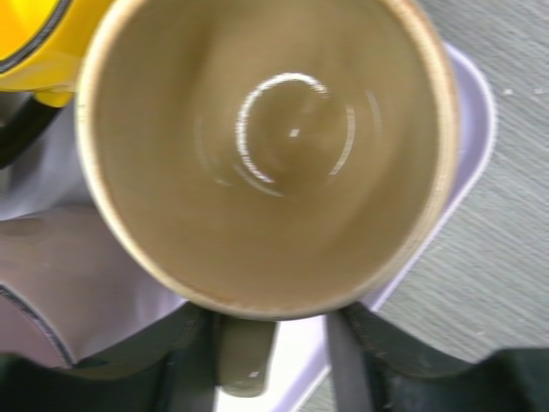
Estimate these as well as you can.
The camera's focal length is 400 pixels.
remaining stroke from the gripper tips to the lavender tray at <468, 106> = 6 cm
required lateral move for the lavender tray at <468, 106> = Right
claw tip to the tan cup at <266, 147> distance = 5 cm
